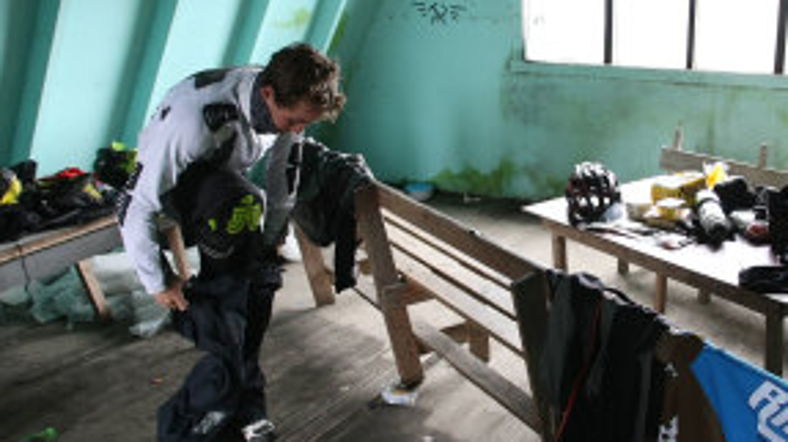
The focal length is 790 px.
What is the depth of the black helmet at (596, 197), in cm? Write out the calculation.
Edges: (591, 161), (591, 225)
Actual size ~ 33.6 cm
Size in the image = 225 - 161 = 64 px
Distance from the camera = focal length * actual size / size in the image = 790 * 33.6 / 64 = 414.8 cm
